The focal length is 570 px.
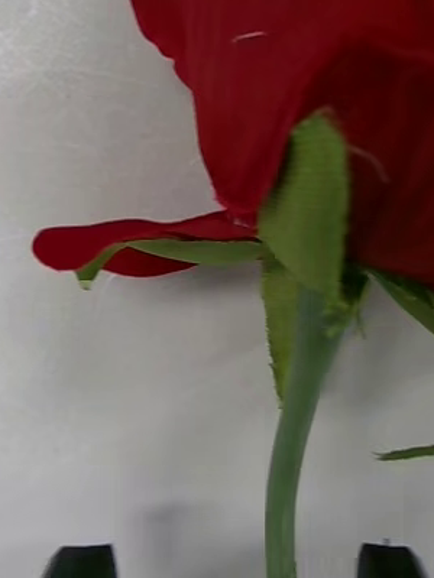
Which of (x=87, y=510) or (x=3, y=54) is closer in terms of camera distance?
(x=3, y=54)

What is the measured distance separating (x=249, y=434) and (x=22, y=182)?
0.068 metres

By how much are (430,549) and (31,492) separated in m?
0.091

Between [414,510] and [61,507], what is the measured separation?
7.8cm

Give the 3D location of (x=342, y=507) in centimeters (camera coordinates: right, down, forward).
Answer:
(2.8, 4.9, 12.6)

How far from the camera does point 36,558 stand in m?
0.127

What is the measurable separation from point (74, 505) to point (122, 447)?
0.058ft

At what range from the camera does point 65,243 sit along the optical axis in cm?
10.8

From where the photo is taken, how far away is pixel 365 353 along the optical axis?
11.7 cm

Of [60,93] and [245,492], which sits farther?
[245,492]

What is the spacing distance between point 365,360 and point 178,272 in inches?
1.68

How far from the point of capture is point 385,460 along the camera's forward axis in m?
0.123

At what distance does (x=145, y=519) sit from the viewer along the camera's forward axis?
12.6 centimetres

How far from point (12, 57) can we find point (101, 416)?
0.236 feet

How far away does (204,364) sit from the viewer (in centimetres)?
11.7

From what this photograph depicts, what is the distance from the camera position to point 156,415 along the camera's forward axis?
12.0cm

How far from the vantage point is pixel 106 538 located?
0.415 ft

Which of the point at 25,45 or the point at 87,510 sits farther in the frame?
the point at 87,510

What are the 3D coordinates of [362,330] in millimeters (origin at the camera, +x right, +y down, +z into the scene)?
(30, 8, 115)

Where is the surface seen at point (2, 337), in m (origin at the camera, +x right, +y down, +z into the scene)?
(-0.043, 0.010, 0.115)

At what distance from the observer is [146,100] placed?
104 mm
